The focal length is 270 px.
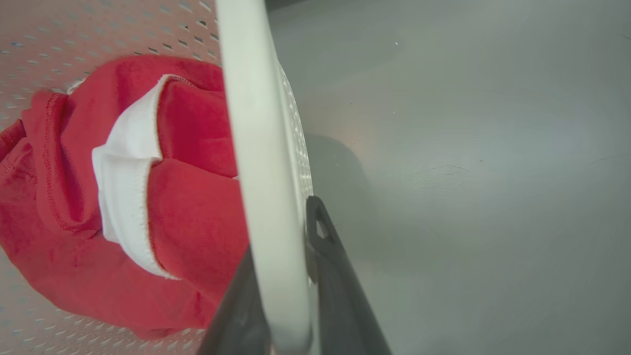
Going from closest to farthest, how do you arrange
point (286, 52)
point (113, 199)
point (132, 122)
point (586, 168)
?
point (113, 199) → point (132, 122) → point (586, 168) → point (286, 52)

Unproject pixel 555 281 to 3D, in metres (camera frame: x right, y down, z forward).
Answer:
(0.157, 0.068, 0.170)

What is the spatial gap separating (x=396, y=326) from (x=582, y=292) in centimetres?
12.1

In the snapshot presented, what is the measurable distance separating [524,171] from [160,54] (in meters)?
0.26

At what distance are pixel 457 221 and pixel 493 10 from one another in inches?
5.73

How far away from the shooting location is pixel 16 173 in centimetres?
17.7

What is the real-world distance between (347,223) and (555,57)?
0.18m

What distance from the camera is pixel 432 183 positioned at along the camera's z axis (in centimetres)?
19.2

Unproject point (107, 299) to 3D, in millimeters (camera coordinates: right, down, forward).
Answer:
(-122, 71, 144)

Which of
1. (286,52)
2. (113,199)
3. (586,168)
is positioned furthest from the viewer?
(286,52)

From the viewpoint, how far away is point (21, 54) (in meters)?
0.16

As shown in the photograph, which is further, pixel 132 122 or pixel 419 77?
pixel 419 77

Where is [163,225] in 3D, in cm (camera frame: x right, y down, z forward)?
(-6.6, 2.1, 11.1)

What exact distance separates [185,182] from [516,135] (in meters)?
0.20

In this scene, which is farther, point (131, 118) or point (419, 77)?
point (419, 77)

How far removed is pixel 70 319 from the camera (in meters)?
0.20

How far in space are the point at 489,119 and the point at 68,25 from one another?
0.27 meters

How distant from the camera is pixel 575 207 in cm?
17.0

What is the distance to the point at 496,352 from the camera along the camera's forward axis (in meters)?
0.17

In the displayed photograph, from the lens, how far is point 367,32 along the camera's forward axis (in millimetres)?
207

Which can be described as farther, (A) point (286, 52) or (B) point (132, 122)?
(A) point (286, 52)

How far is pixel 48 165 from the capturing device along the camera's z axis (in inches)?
6.65

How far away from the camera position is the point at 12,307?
18.9 cm
